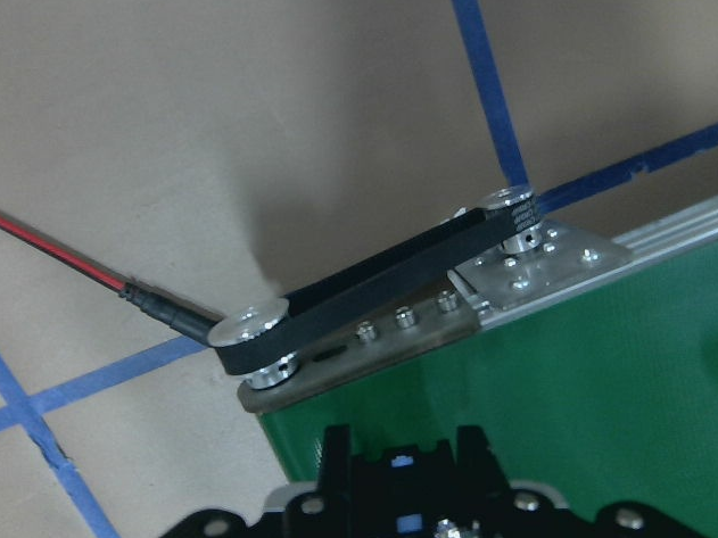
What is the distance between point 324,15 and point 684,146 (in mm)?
167

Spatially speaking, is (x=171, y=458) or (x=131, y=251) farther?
(x=171, y=458)

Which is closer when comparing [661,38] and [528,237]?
[528,237]

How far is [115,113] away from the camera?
8.09 inches

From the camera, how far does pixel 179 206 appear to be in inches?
8.59

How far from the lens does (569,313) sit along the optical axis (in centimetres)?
17.0

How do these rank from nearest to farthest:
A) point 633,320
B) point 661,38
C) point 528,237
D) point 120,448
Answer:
point 633,320 < point 528,237 < point 661,38 < point 120,448

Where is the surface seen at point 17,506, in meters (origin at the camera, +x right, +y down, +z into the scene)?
(-0.161, 0.112, 0.248)

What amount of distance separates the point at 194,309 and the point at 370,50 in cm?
13.1

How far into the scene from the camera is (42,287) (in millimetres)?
221

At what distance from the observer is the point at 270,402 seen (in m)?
0.17

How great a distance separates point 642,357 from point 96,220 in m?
0.21

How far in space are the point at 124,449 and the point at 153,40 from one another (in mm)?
180

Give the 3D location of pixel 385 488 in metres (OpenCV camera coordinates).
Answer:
(0.007, 0.058, 0.139)

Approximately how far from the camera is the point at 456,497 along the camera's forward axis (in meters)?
0.14

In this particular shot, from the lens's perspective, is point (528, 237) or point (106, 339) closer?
point (528, 237)

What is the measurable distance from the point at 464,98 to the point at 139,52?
0.13 m

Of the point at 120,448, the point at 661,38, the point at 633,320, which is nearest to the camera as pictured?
the point at 633,320

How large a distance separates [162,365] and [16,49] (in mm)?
137

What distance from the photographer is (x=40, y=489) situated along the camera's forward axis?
0.25m

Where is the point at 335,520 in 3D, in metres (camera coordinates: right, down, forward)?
(-0.005, 0.052, 0.109)

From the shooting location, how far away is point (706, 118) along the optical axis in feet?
0.76

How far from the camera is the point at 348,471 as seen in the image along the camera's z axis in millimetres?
132
